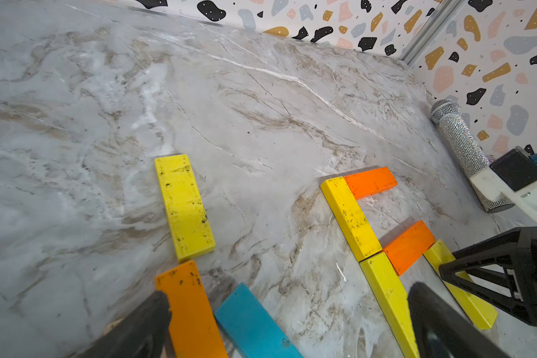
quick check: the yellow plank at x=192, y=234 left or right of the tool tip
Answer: left
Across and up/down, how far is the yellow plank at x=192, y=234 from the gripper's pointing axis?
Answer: left by 7.1 centimeters, down by 3.9 centimeters
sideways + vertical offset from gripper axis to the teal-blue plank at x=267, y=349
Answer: left by 0.9 centimeters, down by 9.3 centimeters
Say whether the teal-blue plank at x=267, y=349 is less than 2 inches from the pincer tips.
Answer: no
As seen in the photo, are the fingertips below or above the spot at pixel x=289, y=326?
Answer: above
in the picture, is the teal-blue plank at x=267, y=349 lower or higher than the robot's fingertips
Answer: lower
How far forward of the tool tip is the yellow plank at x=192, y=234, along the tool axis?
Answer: ~8.2 centimeters
